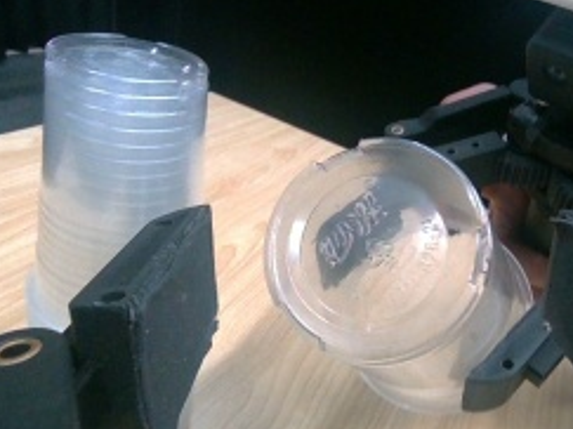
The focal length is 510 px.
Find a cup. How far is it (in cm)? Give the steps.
Pixel: (399, 284)
Edges: (331, 353), (466, 178)
Size in the image = √((466 − 331)² + (353 − 178)²) = 221 px
Actual size ≈ 4.6 cm
Depth = focal length × actual size / size in the image = 510 × 4.6 / 221 = 10.6 cm
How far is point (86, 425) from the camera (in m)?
0.065
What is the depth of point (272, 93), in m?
1.157
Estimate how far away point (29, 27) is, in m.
2.117
